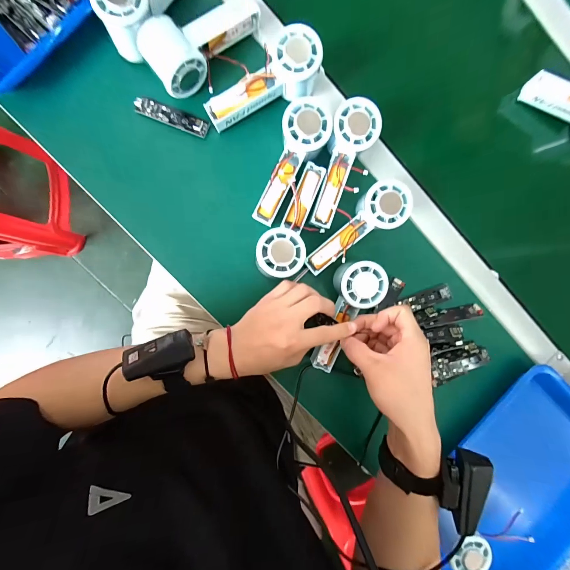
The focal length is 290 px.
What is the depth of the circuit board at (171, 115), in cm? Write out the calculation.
Endpoints: (133, 102), (208, 131)
Physical size ≈ 10.3 cm
Size in the image = √((208 - 133)² + (131 - 102)²) = 80 px
Depth = focal length · physical size / size in the image = 290 · 10.3 / 80 = 37.3 cm
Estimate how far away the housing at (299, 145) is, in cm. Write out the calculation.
Endpoints: (311, 96), (270, 226)
Physical size ≈ 17.1 cm
Size in the image = √((311 - 270)² + (226 - 96)²) = 136 px
Depth = focal length · physical size / size in the image = 290 · 17.1 / 136 = 36.5 cm
